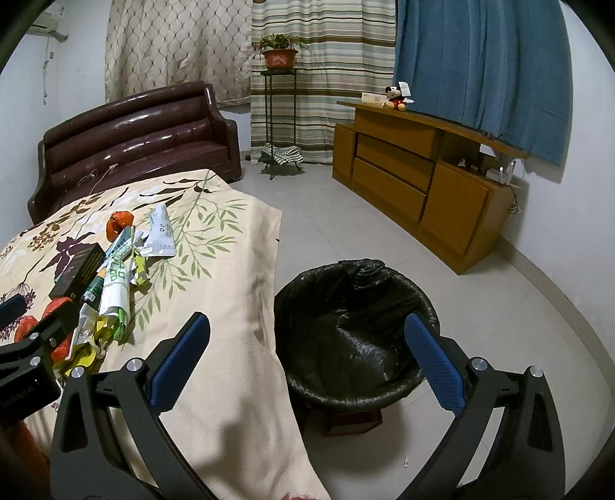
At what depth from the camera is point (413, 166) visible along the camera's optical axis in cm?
117.4

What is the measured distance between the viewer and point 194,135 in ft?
6.154

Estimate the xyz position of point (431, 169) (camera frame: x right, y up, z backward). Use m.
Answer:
(0.640, 0.410, -1.059)

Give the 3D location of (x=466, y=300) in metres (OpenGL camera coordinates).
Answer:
(0.763, -0.252, -0.939)

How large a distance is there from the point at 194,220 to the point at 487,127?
1673mm

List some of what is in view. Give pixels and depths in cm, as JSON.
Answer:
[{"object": "plush toy", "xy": [396, 97], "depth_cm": 127.8}, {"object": "plant stand", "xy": [270, 115], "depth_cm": 189.4}, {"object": "black-lined bin", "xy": [354, 335], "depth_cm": 40.7}, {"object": "wooden cabinet", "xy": [423, 180], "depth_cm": 114.2}]

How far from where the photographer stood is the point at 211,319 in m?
0.182

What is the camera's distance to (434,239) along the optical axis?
1191mm

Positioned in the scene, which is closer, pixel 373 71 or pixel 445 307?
pixel 445 307

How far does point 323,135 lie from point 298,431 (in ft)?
7.684

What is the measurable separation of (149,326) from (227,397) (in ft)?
0.319

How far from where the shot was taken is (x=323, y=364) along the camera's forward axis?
13.20 inches

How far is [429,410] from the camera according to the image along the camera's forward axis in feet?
1.824

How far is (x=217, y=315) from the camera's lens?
0.185 meters

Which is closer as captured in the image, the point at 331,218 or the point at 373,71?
the point at 331,218

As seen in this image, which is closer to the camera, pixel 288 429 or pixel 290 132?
pixel 288 429

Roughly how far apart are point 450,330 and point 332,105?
2045 millimetres

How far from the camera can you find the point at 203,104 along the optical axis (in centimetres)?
187.4
